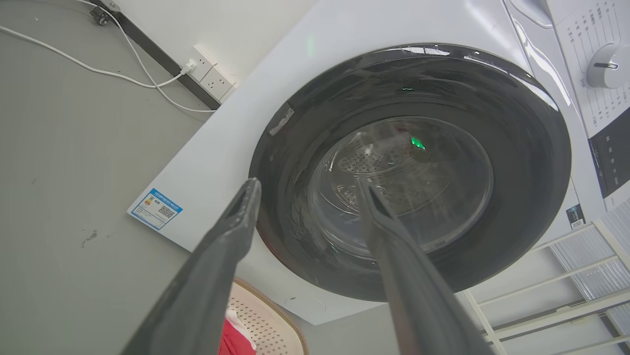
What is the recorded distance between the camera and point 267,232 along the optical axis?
44.5 centimetres

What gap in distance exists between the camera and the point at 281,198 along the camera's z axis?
0.409m

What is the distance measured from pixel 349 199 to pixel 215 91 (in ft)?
2.616

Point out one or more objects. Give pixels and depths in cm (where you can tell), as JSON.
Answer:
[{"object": "white rack", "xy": [551, 317]}, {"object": "basket", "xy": [263, 323], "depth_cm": 55.1}]

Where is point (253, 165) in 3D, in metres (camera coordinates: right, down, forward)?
(-0.093, -0.007, 0.374)

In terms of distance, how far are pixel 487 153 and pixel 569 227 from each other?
1.039 feet

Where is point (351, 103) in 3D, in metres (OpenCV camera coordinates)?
(0.049, -0.088, 0.319)

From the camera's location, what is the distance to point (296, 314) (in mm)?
711

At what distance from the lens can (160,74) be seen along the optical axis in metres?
0.938

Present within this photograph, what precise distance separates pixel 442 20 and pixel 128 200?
711 mm

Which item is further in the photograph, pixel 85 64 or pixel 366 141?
pixel 85 64

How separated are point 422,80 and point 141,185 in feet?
2.237

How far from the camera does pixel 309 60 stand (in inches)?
12.21

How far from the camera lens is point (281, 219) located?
43.1cm

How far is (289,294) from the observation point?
0.652m

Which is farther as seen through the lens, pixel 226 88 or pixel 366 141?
pixel 226 88

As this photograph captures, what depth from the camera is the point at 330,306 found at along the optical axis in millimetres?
675

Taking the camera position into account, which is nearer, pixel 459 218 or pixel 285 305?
pixel 459 218
